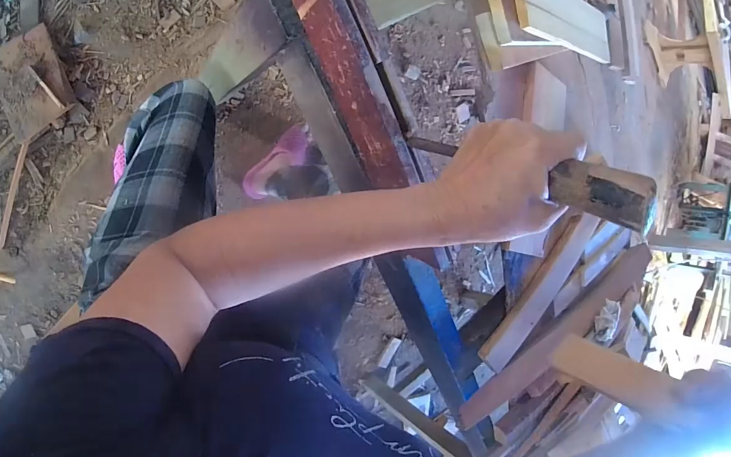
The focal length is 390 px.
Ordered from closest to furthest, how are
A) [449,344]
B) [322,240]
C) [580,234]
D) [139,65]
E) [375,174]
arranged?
[322,240] → [375,174] → [449,344] → [580,234] → [139,65]

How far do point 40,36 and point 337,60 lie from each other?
34.40 inches

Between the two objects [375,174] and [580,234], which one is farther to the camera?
[580,234]

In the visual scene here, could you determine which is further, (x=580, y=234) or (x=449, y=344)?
(x=580, y=234)

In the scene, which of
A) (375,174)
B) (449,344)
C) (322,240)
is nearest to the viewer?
(322,240)

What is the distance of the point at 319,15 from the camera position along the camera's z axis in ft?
1.033

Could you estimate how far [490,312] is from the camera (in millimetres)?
595

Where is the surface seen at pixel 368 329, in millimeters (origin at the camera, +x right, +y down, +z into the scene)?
(13, 339, 1267)

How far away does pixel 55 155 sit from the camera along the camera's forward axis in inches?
29.23

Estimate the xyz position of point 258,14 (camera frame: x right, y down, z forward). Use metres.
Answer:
(-0.113, -0.226, 0.357)

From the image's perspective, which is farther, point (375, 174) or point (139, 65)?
point (139, 65)

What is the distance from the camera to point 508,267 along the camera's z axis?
0.551 m

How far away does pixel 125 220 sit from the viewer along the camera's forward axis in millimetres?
419

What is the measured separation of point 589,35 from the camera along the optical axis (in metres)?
0.509

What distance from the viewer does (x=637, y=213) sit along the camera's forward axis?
183 millimetres

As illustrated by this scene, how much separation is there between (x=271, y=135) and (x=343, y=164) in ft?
2.052

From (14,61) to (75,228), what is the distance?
46.6 centimetres

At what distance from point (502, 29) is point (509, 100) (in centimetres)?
10.4

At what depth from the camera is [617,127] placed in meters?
2.072

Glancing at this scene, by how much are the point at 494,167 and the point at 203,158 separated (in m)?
0.426

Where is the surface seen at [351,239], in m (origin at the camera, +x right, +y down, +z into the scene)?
(-0.009, 0.007, 0.259)

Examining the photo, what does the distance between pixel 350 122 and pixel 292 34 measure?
108 millimetres

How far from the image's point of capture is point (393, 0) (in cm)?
80.2
